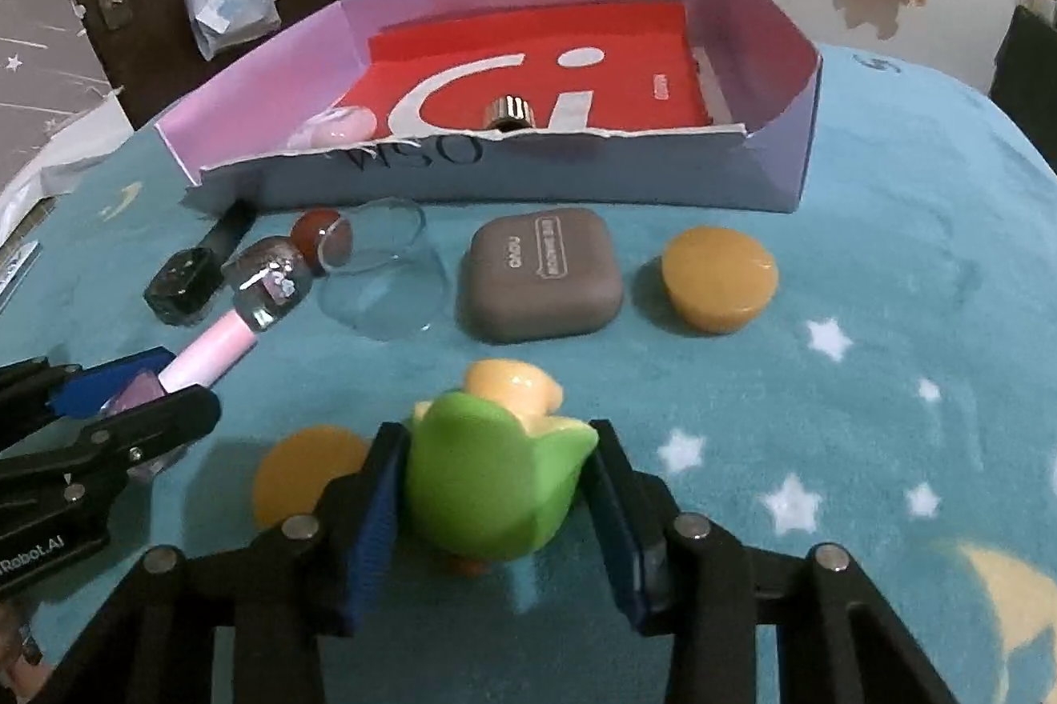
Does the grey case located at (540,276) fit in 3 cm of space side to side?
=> No.
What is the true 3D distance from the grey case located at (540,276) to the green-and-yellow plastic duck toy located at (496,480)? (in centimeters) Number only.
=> 7.2
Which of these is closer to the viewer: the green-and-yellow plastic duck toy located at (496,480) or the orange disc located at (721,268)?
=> green-and-yellow plastic duck toy
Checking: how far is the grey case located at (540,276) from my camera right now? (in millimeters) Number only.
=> 149
